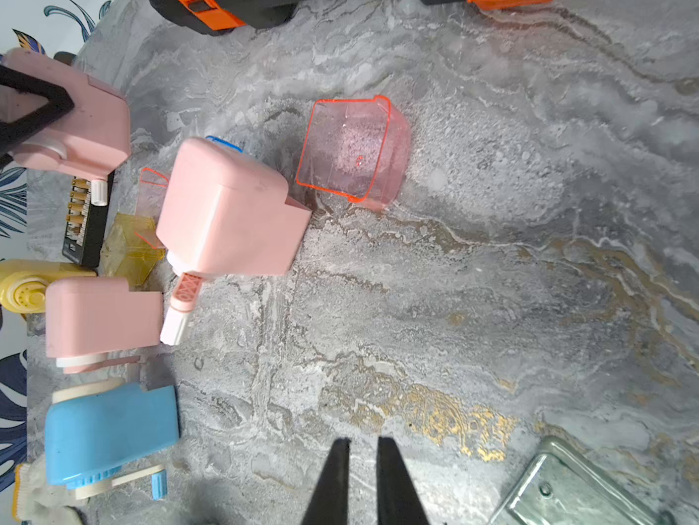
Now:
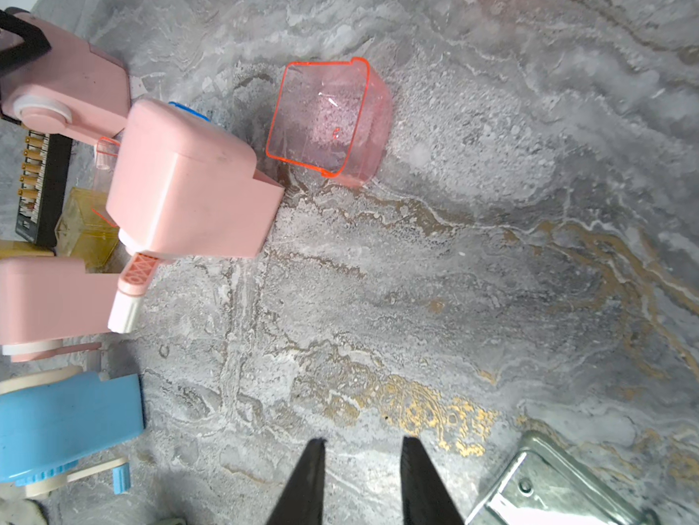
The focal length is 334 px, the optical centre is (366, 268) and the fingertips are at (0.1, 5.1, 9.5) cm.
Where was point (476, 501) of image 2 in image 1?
[498, 504]
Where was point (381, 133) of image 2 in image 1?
[401, 160]
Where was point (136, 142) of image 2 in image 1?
[184, 175]
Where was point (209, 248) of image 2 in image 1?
[246, 268]
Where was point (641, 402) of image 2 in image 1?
[653, 408]
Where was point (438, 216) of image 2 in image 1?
[456, 235]
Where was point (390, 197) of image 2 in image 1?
[410, 218]
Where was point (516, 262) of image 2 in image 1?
[530, 277]
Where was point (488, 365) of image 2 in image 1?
[507, 374]
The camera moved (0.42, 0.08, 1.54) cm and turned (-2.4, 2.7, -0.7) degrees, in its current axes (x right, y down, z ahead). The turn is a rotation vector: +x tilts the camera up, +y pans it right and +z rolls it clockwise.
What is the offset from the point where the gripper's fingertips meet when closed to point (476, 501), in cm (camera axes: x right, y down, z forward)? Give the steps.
In image 1: (498, 504)
Lens distortion: small
With the camera's turn undone = (498, 504) rotated by (2.4, -2.7, 0.7) degrees = (474, 481)
Shift in y = 481 - 501 = -20 px
Pixels from centre = 481 - 268 = 213 px
Depth = (focal length × move down - pixels from centre × move ahead) / shift = (334 × 0.08 - 213 × 1.54) / (-20) = (26.72 - 328.02) / (-20) = -301.3 / (-20) = 15.1 cm
Right of the camera ≈ 5.0 cm
Down from the camera ≈ 9.9 cm
From the fingertips = (right, down, depth) - fingertips = (5.0, 9.9, 15.1) - (0.1, 5.1, 9.5) = (4.9, 4.8, 5.6) cm
Between the fingers? no
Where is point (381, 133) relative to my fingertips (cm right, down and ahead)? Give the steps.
In image 1: (401, 160)
Lens distortion: small, but non-square pixels can throw off triangulation
Estimated depth ≈ 18.7 cm
Right of the camera ≈ 0.9 cm
Down from the camera ≈ -7.0 cm
From the fingertips = (right, down, depth) - fingertips = (0.9, -7.0, 18.7) - (0.1, 5.1, 9.5) = (0.8, -12.1, 9.2) cm
Between the fingers? no
